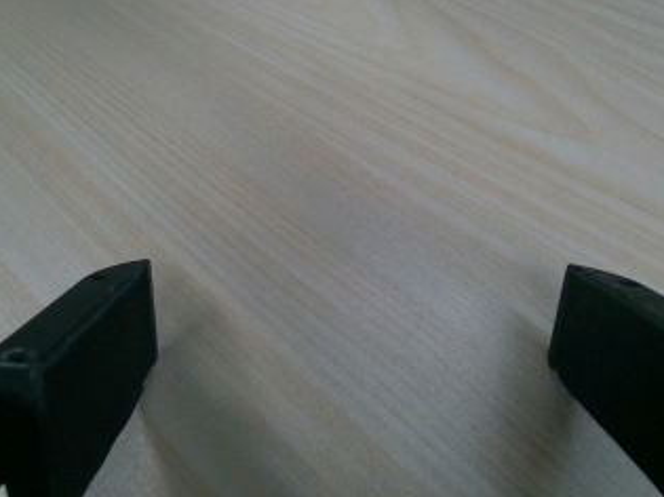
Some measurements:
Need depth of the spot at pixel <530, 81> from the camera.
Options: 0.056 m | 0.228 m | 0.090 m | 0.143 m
0.143 m
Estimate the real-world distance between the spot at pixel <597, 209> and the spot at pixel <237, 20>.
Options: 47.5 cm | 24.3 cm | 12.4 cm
12.4 cm
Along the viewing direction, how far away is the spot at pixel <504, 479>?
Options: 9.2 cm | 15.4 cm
9.2 cm
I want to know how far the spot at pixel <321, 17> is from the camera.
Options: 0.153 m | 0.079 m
0.153 m
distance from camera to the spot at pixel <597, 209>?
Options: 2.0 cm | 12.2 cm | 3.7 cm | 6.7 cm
12.2 cm
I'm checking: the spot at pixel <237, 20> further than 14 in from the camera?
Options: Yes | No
No
